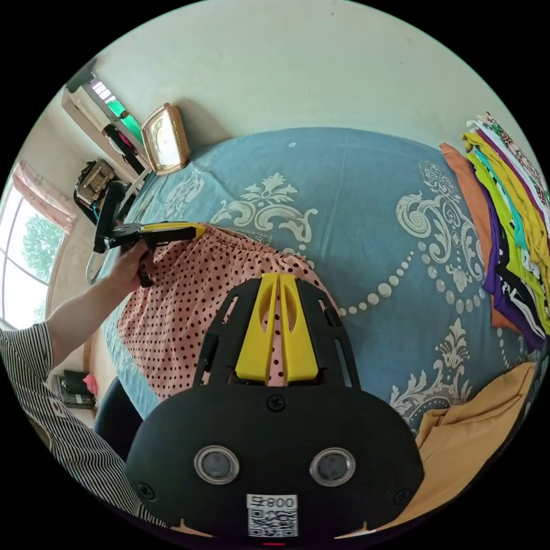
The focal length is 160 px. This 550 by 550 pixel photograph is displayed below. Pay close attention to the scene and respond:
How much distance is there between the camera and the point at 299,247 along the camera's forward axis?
0.285 m

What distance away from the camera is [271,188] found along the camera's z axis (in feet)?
1.183

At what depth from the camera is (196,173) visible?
549mm

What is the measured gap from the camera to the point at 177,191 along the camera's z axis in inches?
22.30

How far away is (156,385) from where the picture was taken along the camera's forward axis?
0.235 metres

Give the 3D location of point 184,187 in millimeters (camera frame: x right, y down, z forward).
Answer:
(-390, -389, 546)

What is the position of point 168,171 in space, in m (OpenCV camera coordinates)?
(-0.658, -0.653, 0.703)

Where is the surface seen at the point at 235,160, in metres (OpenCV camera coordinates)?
(-0.150, -0.431, 0.474)

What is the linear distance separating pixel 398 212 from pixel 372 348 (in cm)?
25.0

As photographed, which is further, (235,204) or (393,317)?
(235,204)

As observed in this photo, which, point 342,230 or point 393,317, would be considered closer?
point 393,317

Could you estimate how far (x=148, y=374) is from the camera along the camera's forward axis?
9.64 inches

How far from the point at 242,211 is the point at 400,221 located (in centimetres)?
34.4

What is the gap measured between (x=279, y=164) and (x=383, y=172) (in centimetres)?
27.6

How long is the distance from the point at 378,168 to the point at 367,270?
0.893 ft

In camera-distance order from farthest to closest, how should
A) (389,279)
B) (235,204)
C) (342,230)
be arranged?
(235,204), (342,230), (389,279)

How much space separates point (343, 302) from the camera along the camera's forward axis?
229 mm

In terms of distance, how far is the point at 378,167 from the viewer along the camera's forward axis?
284 mm

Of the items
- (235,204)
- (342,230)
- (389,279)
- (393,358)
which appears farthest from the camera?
(235,204)

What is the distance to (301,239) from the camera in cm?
28.9

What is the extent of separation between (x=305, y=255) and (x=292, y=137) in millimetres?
463

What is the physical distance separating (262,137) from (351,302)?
2.173 feet
